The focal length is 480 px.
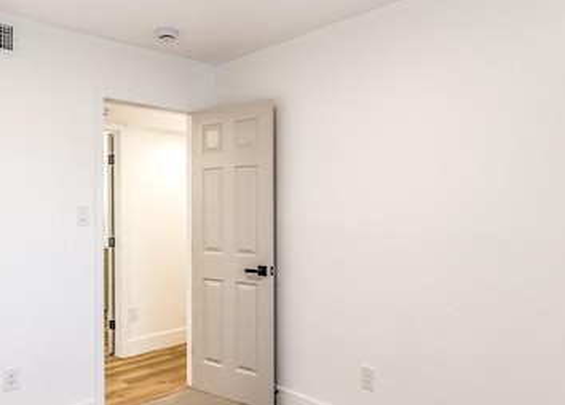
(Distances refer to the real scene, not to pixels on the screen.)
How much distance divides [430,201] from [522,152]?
0.48 metres

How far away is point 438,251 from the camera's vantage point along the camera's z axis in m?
2.41

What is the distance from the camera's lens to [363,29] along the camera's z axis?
2.74 meters

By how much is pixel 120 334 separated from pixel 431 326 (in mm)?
2969

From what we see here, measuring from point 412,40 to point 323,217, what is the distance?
1106mm

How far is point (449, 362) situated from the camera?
2374 millimetres

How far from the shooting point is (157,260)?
15.1ft

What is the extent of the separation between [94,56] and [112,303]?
2360mm

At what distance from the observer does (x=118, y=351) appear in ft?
14.2

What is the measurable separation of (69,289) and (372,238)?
71.7 inches

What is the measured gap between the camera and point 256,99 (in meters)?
3.36

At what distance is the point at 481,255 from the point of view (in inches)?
89.2

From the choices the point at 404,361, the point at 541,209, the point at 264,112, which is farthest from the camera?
the point at 264,112

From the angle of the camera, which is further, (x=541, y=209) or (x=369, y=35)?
(x=369, y=35)

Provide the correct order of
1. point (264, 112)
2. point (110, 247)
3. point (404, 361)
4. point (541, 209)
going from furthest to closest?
1. point (110, 247)
2. point (264, 112)
3. point (404, 361)
4. point (541, 209)

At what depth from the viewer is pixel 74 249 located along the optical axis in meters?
2.87

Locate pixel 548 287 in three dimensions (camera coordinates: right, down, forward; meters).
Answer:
(1.12, 0.36, 2.06)

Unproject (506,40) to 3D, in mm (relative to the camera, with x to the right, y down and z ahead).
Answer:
(1003, -725, 2202)

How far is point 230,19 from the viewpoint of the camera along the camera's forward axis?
9.12ft

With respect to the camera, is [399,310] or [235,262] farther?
[235,262]

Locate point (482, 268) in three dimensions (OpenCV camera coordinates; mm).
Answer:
(928, 310, 2259)

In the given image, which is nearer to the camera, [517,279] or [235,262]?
[517,279]

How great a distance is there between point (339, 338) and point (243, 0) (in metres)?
1.97
